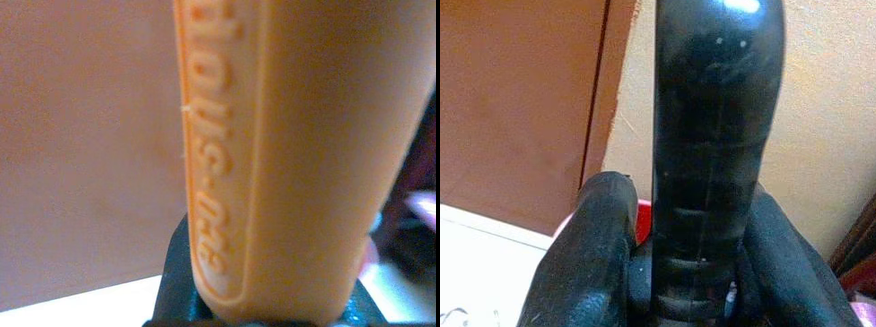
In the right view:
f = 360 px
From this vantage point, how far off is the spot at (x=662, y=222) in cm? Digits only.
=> 6.1
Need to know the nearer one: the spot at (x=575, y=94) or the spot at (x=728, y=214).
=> spot at (x=728, y=214)
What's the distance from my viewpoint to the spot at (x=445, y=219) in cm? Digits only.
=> 86.8
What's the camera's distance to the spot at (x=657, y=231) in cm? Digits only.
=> 6.2
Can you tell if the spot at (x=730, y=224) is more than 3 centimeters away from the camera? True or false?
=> true
